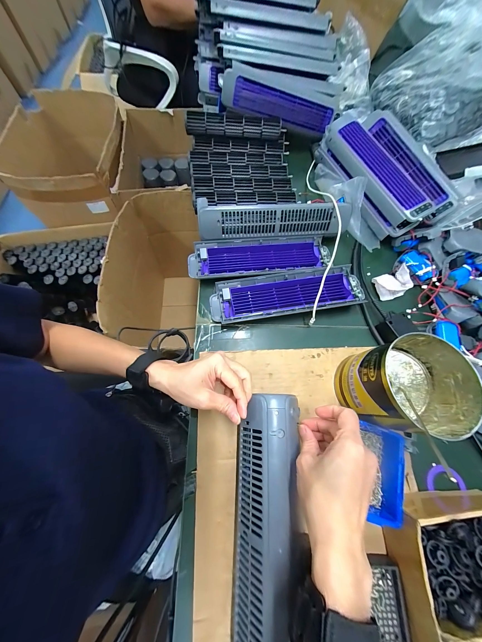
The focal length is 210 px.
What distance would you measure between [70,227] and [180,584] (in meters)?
1.140

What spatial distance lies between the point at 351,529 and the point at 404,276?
41.9 cm

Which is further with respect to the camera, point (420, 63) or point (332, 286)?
point (420, 63)

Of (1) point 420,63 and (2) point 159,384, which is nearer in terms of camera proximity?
(2) point 159,384

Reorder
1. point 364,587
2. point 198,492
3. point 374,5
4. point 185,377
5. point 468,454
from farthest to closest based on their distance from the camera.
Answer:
point 374,5, point 468,454, point 198,492, point 185,377, point 364,587

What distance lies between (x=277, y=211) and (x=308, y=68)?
1.243 ft

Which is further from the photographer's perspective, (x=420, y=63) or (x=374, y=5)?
(x=374, y=5)

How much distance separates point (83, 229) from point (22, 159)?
0.655m

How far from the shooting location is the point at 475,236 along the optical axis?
470mm

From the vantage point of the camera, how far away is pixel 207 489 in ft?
0.986

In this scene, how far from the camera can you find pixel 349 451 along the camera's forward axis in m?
0.203

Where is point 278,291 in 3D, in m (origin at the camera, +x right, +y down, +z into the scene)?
(0.071, -0.057, 0.410)

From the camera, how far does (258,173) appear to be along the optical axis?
491 millimetres

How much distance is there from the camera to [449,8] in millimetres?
419

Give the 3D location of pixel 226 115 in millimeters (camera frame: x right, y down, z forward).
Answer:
(-33, -461, 479)

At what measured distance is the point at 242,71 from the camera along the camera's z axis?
42.9 cm

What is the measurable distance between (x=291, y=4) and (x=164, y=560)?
1.105 m

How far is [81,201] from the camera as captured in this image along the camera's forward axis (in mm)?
798

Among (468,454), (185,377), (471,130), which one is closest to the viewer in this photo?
(185,377)

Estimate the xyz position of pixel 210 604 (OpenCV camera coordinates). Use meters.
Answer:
(-0.037, 0.346, 0.260)

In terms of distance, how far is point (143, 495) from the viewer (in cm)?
31.8

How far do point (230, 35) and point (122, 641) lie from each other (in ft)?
3.816

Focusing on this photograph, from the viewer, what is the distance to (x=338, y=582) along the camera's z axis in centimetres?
15.7
